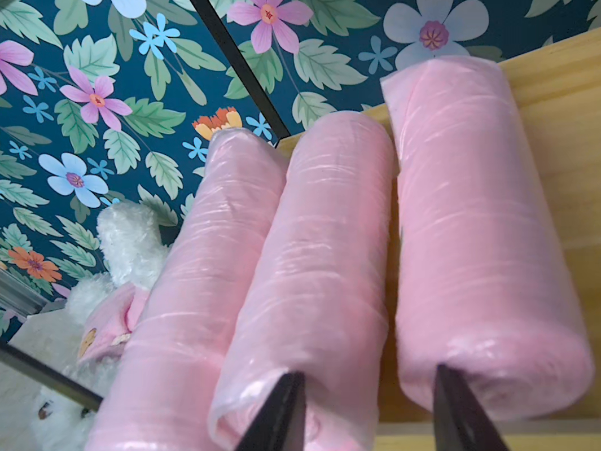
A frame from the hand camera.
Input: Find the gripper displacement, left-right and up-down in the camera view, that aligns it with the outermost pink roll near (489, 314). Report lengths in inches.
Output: 1.0 inches to the right, then 1.0 inches up
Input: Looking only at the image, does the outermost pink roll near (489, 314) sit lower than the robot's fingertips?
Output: no
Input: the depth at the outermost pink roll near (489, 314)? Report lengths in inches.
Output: ~3.3 inches
